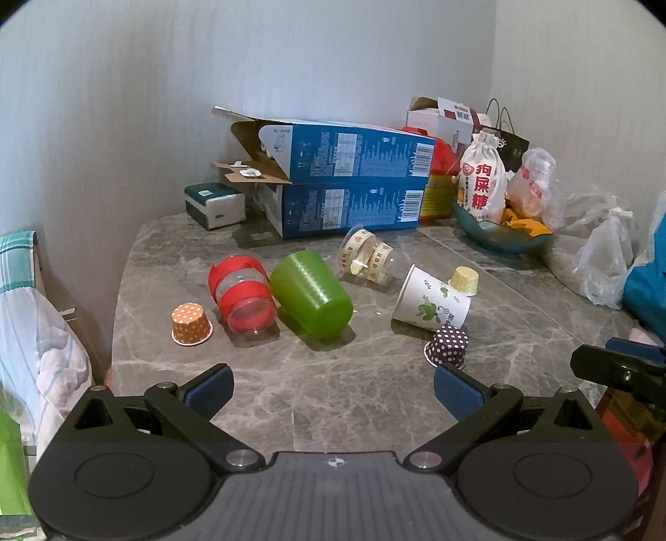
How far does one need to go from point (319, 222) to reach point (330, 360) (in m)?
0.314

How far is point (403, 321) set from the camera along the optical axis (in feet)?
1.172

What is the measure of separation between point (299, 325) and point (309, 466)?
301mm

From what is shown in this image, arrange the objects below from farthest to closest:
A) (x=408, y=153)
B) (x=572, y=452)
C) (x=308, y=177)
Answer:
(x=408, y=153)
(x=308, y=177)
(x=572, y=452)

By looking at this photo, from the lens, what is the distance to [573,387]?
0.287m

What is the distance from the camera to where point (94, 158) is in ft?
1.560

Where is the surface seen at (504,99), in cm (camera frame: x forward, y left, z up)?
(83.3, -62.3, 70.9)

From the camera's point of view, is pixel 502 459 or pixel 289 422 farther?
pixel 289 422

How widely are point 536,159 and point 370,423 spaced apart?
1.974ft

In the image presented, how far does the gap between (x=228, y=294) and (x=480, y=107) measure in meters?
1.116

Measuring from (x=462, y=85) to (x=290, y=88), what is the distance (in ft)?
2.032

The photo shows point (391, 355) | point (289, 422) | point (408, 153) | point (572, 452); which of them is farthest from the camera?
point (408, 153)

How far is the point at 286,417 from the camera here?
0.826 ft

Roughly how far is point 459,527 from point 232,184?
2.384ft

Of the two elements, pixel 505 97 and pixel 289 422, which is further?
pixel 505 97

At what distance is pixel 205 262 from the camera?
1.517ft

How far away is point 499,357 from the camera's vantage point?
333 millimetres

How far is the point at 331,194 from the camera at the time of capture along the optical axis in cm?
53.4

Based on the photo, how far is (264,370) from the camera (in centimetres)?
29.5

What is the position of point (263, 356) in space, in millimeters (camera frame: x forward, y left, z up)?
(311, 71, -63)

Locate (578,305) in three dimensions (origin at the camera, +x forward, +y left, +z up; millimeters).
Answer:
(453, -466, -21)

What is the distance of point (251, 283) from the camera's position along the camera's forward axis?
31.7 cm
